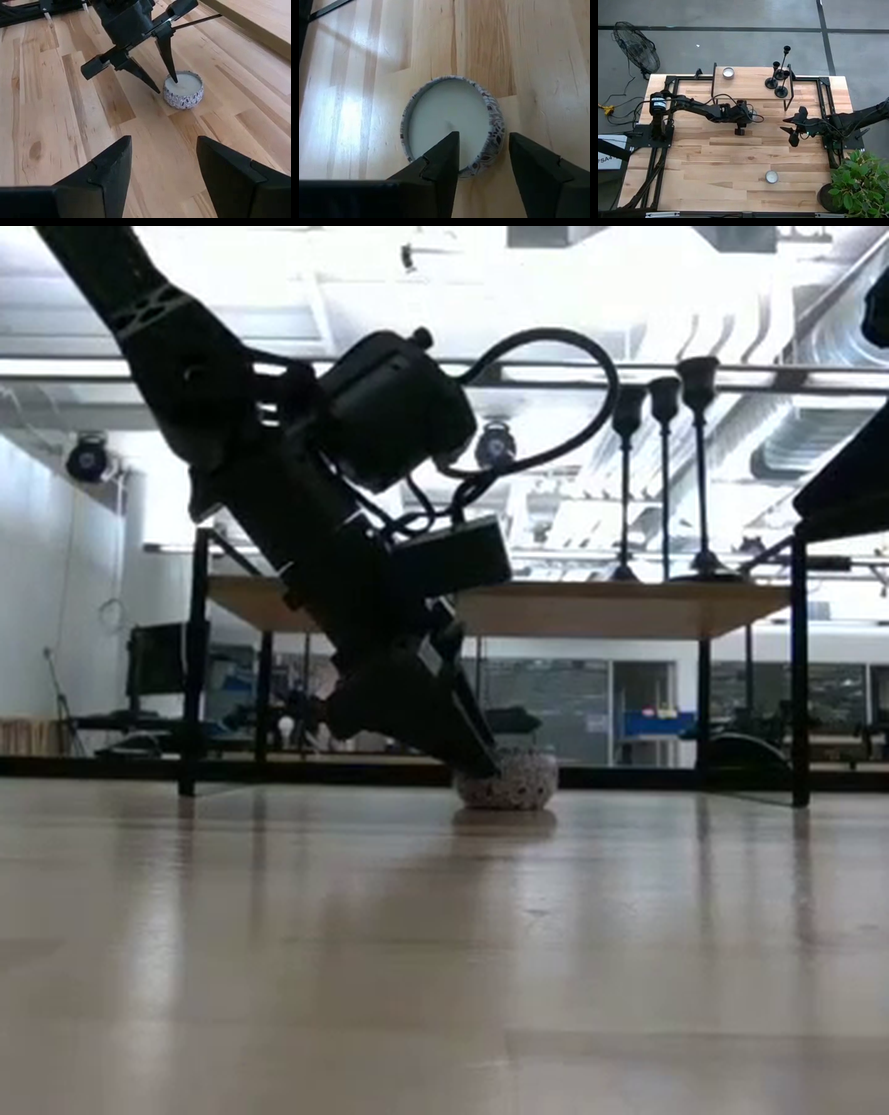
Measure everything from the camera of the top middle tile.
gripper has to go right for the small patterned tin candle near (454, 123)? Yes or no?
no
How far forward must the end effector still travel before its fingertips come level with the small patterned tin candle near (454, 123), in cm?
Roughly 0.7cm.
